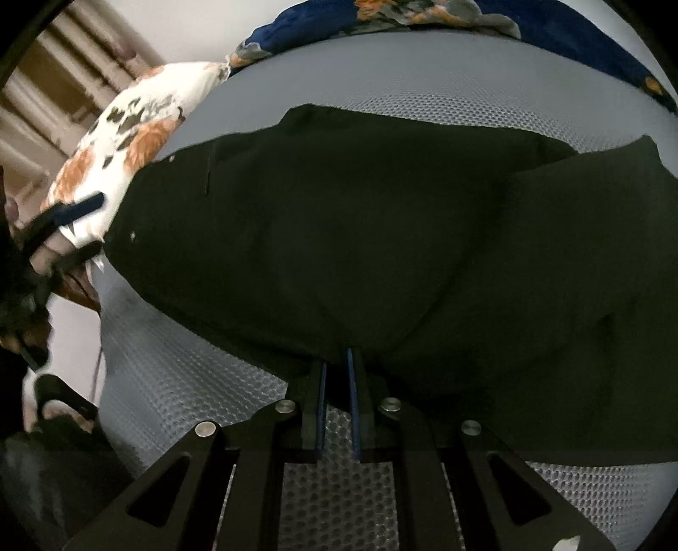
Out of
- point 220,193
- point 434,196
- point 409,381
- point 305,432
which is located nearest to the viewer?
point 305,432

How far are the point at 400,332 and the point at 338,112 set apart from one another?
20.1 centimetres

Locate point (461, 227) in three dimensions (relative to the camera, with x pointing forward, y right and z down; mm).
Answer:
(132, 68, -33)

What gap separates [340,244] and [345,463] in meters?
0.121

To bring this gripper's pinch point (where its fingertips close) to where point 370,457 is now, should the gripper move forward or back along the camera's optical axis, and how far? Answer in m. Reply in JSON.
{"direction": "back", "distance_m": 0.060}

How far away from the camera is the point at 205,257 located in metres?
0.196

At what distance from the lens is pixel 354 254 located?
14.7cm

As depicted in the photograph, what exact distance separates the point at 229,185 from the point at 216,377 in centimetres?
16.7

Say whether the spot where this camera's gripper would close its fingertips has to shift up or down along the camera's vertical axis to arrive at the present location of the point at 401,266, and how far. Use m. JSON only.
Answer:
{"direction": "up", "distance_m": 0.048}

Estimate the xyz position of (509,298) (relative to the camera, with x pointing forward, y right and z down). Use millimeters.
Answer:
(111, 86, 5)

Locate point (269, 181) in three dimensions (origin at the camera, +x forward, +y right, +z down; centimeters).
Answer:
(19.6, -5.6, -8.6)

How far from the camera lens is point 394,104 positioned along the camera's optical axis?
0.652 feet

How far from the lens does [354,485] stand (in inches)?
4.05

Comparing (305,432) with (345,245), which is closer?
(305,432)

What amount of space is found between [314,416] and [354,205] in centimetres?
12.4

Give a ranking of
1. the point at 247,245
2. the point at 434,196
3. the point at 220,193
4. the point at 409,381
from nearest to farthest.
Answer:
the point at 409,381 → the point at 434,196 → the point at 247,245 → the point at 220,193

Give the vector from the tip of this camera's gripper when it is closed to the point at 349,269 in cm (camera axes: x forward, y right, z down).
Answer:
(1.6, 0.5, -4.7)

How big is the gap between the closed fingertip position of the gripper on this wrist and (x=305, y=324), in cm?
2.9

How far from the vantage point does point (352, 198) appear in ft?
0.529

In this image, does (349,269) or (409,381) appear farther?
(349,269)

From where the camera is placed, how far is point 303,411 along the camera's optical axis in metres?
0.084

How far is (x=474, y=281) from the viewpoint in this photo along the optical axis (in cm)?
12.1

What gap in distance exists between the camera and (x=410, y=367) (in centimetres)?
11.7

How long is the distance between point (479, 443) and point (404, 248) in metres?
0.103

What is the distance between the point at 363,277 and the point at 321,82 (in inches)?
11.57

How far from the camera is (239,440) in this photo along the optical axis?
0.222 feet

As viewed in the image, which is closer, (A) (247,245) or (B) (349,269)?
(B) (349,269)
